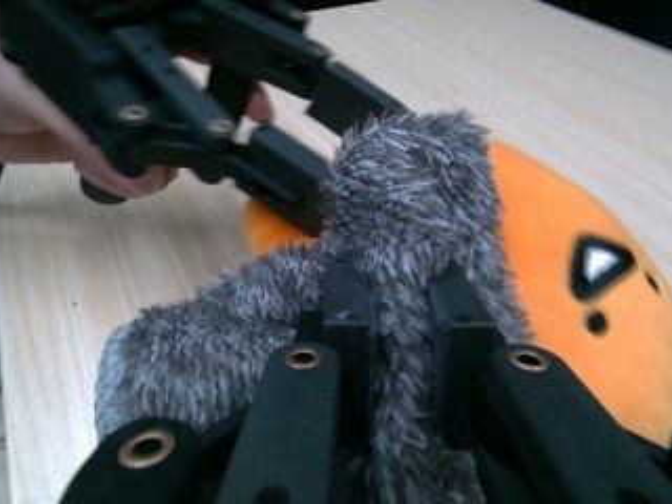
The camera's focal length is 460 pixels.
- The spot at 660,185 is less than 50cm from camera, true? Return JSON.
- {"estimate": true}
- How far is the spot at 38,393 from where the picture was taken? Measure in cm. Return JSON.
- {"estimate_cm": 18.4}
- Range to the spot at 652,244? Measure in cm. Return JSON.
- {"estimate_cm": 25.3}
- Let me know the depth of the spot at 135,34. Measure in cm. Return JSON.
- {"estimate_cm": 13.1}
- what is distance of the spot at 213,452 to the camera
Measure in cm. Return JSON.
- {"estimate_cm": 6.4}
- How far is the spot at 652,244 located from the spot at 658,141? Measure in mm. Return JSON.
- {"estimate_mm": 126}
